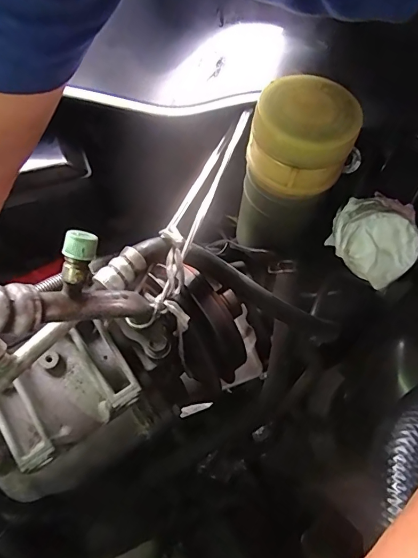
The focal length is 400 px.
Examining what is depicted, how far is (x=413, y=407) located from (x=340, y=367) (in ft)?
0.901

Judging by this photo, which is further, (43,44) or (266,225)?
(266,225)

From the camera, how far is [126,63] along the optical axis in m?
0.372

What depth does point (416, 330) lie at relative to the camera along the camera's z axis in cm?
35.0

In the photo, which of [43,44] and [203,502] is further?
[203,502]

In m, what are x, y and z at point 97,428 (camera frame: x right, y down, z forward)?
(-0.077, 0.104, 0.282)

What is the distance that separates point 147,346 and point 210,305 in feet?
0.227

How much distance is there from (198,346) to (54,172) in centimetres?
21.2

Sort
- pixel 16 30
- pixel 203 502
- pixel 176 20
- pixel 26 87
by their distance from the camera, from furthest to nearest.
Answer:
pixel 203 502 → pixel 176 20 → pixel 26 87 → pixel 16 30

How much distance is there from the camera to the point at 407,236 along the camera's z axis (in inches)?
11.46

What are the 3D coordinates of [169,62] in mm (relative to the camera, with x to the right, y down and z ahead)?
(-38, -206, 384)

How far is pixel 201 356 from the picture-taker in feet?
1.016

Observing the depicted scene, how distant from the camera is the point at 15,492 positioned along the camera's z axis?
27.0 centimetres

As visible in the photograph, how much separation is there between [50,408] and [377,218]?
26.4cm

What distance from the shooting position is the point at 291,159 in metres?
0.295

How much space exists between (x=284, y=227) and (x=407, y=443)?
0.202 metres

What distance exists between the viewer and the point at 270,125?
0.295 m

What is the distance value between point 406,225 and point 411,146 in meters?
0.099

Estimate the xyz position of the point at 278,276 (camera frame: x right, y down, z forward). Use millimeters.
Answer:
(68, -2, 398)

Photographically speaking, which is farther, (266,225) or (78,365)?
(266,225)

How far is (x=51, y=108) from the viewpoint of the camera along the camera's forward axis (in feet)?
0.843

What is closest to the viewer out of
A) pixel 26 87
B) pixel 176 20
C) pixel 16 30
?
pixel 16 30

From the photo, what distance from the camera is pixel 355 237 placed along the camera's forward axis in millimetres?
300
